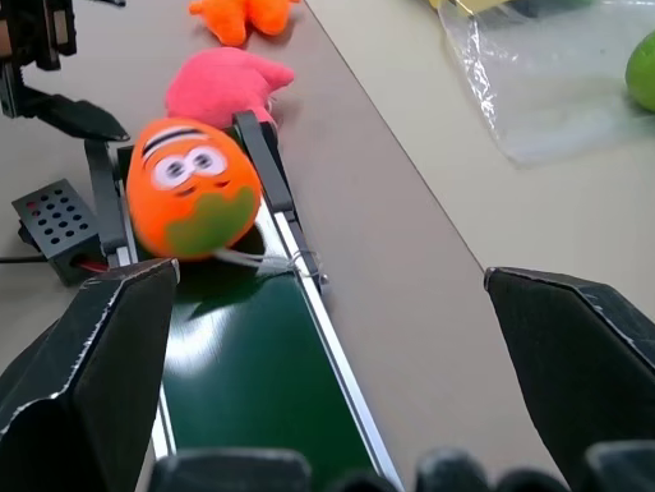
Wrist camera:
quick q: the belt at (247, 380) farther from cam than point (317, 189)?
no

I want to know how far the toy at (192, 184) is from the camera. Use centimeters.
The depth is 25.5cm.

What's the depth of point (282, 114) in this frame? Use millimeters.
I'd say 435mm.

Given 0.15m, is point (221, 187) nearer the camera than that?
no

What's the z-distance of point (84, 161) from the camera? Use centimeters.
38.1cm.

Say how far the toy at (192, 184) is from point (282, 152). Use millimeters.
Approximately 161mm.

